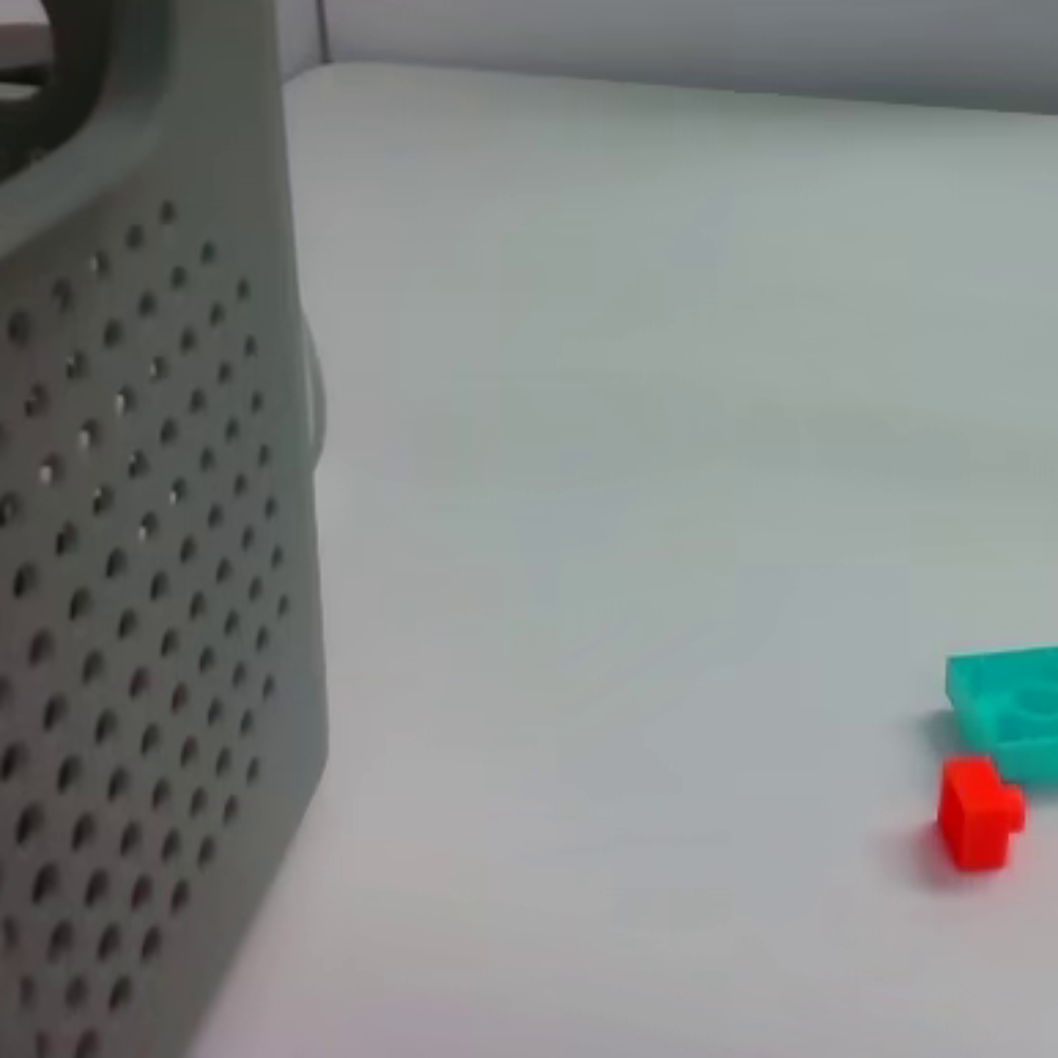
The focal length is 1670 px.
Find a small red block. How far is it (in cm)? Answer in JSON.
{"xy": [982, 809], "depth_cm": 31.7}
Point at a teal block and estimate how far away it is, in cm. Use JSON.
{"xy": [1037, 708], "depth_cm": 35.1}
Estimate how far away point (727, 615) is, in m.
0.400
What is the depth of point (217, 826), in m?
0.270
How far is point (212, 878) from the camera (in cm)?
27.0
